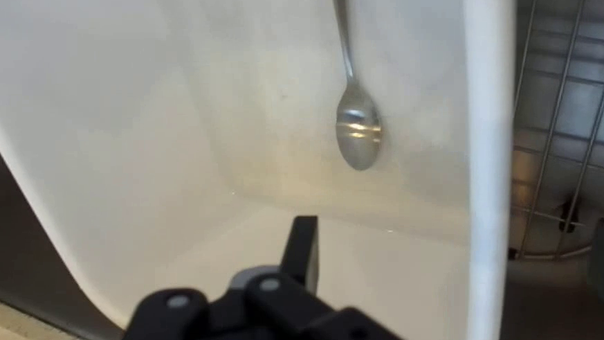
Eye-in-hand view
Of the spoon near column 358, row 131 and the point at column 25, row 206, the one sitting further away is the point at column 25, row 206.
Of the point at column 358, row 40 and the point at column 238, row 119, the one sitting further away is the point at column 238, row 119.
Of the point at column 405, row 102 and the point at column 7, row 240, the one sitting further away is the point at column 7, row 240.
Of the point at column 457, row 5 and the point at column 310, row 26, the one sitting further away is the point at column 310, row 26.
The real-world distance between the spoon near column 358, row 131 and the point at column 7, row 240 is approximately 371 mm.
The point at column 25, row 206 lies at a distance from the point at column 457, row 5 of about 488 mm.
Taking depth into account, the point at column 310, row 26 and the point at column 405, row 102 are 85 mm apart.
